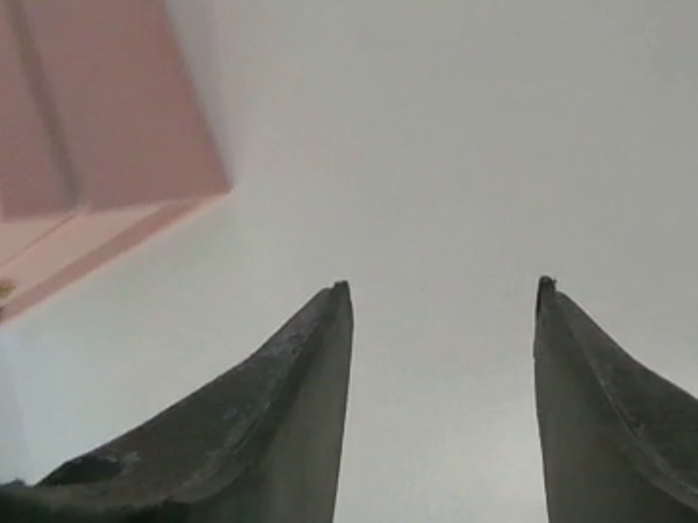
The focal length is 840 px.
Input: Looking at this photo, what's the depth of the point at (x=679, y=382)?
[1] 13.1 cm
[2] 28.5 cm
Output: [2]
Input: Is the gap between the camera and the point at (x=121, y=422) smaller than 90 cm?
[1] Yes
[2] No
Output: [1]
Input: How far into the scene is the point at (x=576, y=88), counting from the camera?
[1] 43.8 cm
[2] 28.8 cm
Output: [2]
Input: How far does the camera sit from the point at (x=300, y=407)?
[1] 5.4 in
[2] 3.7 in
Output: [2]
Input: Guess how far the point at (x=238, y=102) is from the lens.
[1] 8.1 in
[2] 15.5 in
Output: [2]
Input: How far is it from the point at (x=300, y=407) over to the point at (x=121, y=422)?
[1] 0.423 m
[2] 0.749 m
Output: [1]
